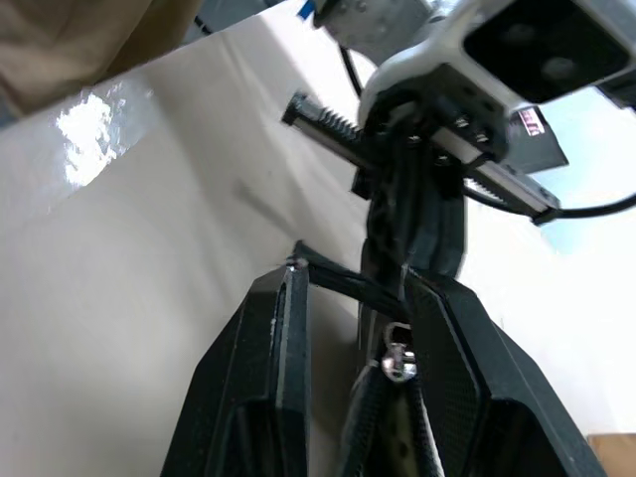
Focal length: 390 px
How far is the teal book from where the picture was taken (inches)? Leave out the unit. no teal book in view
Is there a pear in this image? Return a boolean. false
